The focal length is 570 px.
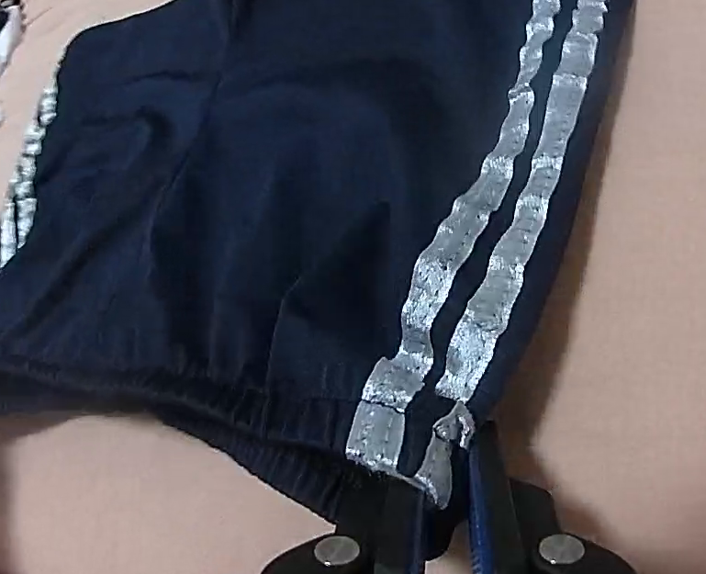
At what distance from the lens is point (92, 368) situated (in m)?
0.192

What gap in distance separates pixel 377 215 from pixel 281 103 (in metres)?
0.069

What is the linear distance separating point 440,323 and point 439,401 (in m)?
0.020

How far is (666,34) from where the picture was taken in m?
0.158

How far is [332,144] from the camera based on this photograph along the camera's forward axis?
18.0cm

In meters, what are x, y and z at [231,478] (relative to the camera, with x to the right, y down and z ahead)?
(-0.040, 0.061, 0.173)

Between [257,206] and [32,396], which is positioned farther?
[32,396]

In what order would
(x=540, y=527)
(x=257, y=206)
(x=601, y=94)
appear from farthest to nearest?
(x=257, y=206), (x=601, y=94), (x=540, y=527)

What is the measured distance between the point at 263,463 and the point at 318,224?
0.071m

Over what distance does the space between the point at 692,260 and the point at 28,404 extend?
0.259m

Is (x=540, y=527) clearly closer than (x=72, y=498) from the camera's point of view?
Yes

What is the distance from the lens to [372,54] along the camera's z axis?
0.189 meters

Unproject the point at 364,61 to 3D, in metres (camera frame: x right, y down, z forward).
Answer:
(0.002, -0.079, 0.189)

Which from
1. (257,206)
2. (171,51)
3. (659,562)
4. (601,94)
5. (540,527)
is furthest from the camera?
(171,51)

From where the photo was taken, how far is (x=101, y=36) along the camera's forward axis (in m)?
0.326

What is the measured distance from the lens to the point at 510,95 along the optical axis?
6.29 inches

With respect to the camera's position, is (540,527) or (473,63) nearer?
(540,527)

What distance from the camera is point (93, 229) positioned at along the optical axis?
22.9cm

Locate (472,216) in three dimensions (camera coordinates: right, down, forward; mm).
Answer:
(31, -19, 148)

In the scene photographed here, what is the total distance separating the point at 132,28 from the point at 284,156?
20.2 cm

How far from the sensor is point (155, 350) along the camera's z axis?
0.585 ft

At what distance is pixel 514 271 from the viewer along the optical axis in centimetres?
13.6
